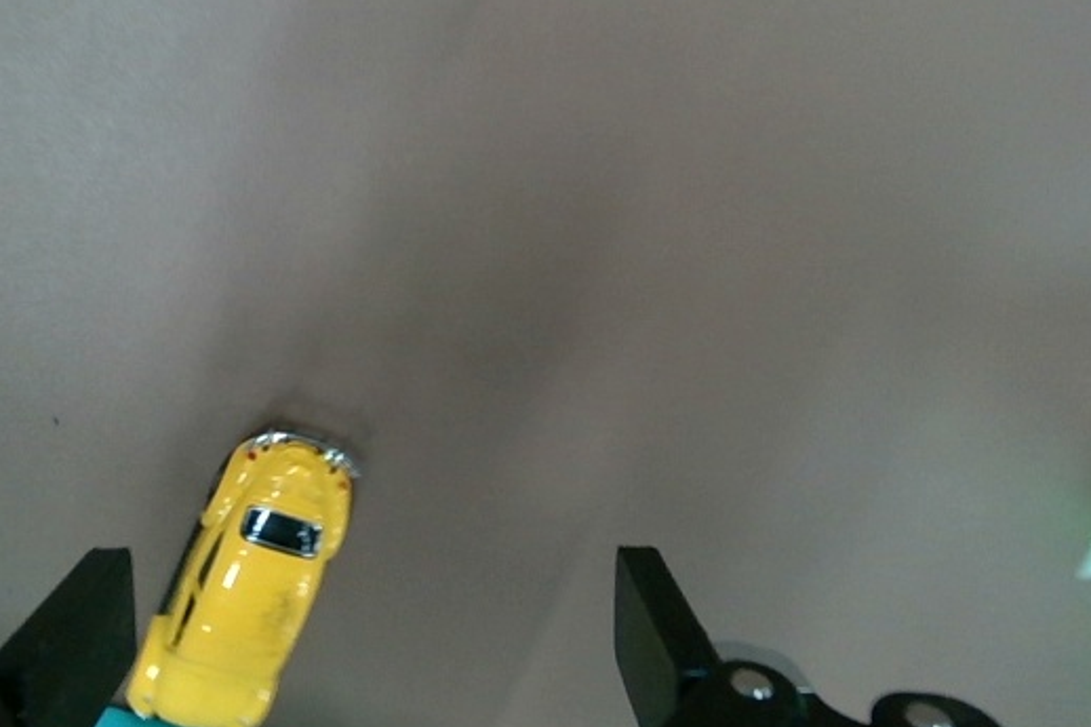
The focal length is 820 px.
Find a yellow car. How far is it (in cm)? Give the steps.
Position in the image: (222, 635)
Endpoints: (186, 558), (308, 611)
Span in pixels = √((308 − 186)² + (611 − 558)²) = 133 px
Real span ≈ 4.4 cm
Distance = focal length × real span ÷ span in pixels = 820 × 4.4 ÷ 133 = 27.1 cm
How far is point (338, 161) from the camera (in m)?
0.273
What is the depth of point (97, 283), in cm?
26.3
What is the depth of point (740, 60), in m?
0.298
